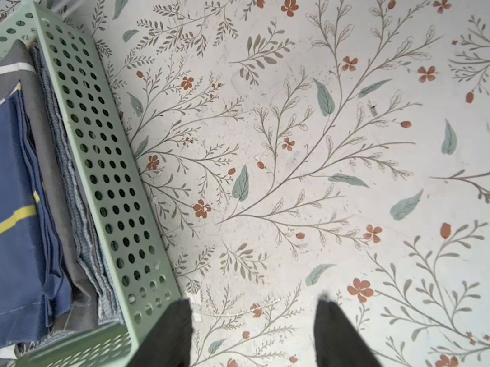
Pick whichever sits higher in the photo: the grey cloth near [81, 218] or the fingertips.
the grey cloth near [81, 218]

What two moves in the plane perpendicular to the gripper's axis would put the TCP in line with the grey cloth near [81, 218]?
left by 0.169 metres and down by 0.099 metres

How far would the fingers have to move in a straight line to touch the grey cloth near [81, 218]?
0.256 metres

